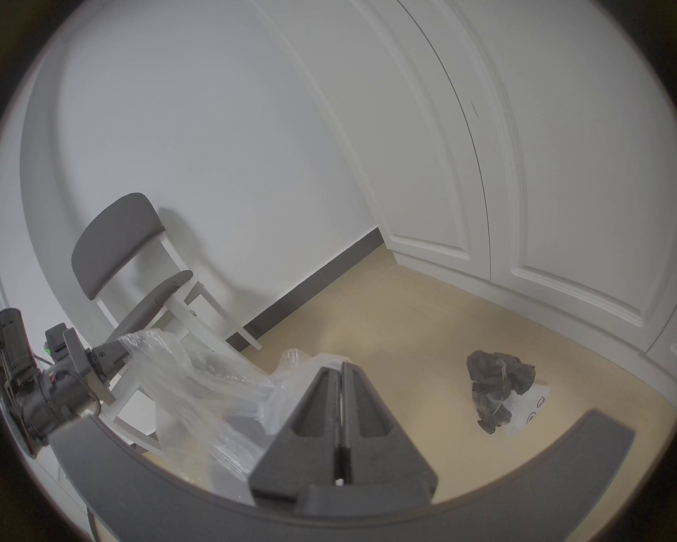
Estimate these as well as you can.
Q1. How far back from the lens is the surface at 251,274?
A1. Depth: 71.1 centimeters.

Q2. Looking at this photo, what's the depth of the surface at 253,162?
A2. The camera is 58.6 centimeters from the surface at 253,162.

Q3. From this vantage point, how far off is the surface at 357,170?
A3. About 52.0 centimeters from the camera.

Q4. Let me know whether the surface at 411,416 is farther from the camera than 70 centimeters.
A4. No

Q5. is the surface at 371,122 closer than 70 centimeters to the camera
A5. Yes

